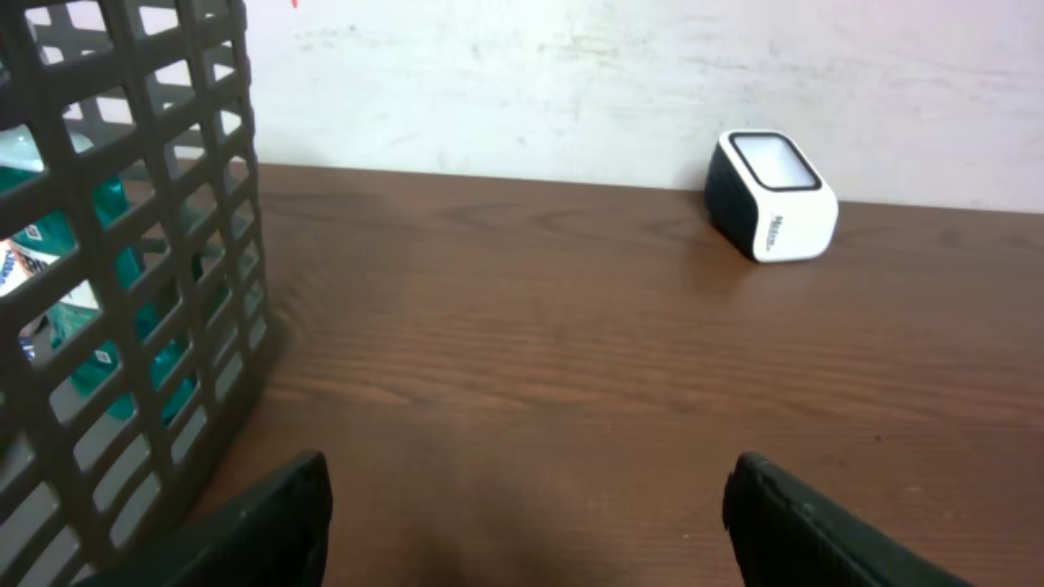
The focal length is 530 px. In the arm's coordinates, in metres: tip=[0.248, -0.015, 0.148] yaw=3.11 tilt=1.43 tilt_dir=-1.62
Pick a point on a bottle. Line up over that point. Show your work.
Bottle: at (41, 243)
Spot straight below the gripper: below the image
Error right in the image ≈ -0.187 m
Error up in the image ≈ 0.122 m
Image right, in the arm's axes = (cos(yaw), sin(yaw)) = (cos(3.11), sin(3.11)) = (-1.000, 0.032)
Image up, in the arm's axes = (-sin(yaw), cos(yaw)) = (-0.032, -1.000)
Move = error right × image right + error up × image up = -0.187 × (-1.000, 0.032) + 0.122 × (-0.032, -1.000) = (0.183, -0.128) m
New position = tip + move = (0.248, -0.015) + (0.183, -0.128) = (0.431, -0.143) m
Distance to move = √(0.183² + (-0.128)²) = 0.223 m
Already lined up (within 0.02 m)? 0.223 ≥ 0.02, so no
